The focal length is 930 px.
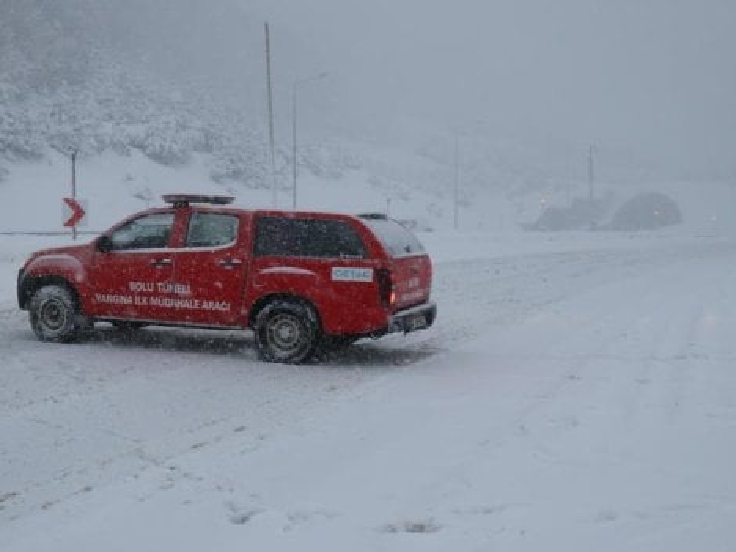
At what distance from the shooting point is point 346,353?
11.2 metres

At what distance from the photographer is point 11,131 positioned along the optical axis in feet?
163

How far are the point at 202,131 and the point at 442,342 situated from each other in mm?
52777

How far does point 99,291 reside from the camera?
36.3 feet

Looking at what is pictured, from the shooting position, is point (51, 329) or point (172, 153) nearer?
point (51, 329)

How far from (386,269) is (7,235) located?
2931cm

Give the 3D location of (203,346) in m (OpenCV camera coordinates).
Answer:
(-2.01, 0.87, 11.37)

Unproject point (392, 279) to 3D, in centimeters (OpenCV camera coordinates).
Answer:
(26, 3, 996)

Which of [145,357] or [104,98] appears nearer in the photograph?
[145,357]

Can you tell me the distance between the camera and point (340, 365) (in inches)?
407

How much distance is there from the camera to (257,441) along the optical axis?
6784 millimetres

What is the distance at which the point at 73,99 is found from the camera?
62.3m

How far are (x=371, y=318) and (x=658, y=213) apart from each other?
2829 inches

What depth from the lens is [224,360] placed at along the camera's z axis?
1034 cm

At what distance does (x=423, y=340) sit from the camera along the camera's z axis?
12287 millimetres

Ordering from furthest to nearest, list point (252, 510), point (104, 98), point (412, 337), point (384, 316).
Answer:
1. point (104, 98)
2. point (412, 337)
3. point (384, 316)
4. point (252, 510)

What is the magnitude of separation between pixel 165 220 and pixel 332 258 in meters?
2.19

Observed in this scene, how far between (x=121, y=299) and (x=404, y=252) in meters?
3.39

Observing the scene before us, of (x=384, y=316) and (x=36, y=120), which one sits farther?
(x=36, y=120)

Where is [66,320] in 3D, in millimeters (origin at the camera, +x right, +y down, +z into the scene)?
(-3598, 526, 11093)

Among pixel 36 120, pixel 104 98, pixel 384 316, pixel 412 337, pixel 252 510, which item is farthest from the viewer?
pixel 104 98

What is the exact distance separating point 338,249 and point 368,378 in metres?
1.54

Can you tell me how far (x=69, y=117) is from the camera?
5741cm
